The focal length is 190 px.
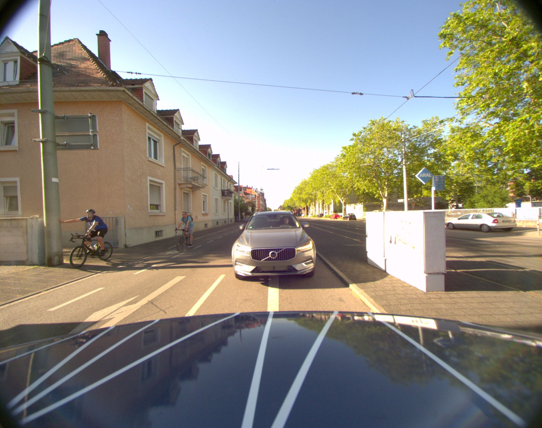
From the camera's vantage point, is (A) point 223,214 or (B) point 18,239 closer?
(B) point 18,239

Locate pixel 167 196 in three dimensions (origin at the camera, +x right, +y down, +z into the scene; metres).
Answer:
(-7.16, -1.34, 13.03)

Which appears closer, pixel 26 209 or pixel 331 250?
pixel 331 250

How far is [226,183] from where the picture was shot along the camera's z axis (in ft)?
95.6

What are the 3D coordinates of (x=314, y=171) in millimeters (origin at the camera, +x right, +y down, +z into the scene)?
(12545, -13188, 56653)

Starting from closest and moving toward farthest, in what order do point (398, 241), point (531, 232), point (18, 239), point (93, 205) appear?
1. point (398, 241)
2. point (18, 239)
3. point (93, 205)
4. point (531, 232)

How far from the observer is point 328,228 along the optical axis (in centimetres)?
1793

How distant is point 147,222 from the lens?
11.0 meters

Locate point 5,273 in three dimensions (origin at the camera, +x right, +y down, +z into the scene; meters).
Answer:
(-7.71, 1.67, 5.50)

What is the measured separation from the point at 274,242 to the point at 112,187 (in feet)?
30.6

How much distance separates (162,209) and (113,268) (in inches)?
265

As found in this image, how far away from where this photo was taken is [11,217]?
9.34m

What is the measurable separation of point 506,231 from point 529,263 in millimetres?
12831

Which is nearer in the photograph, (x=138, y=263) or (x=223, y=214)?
(x=138, y=263)

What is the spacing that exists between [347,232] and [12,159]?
19.7 metres

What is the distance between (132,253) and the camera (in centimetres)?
871

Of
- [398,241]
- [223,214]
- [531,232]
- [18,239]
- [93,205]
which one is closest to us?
[398,241]

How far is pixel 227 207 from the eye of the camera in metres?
29.5

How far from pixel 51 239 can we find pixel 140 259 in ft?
8.72

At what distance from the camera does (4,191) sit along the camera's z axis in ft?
31.0

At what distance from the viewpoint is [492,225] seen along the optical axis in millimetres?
13279

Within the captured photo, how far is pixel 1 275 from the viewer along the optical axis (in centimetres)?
539

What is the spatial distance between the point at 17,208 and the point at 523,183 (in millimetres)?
65675
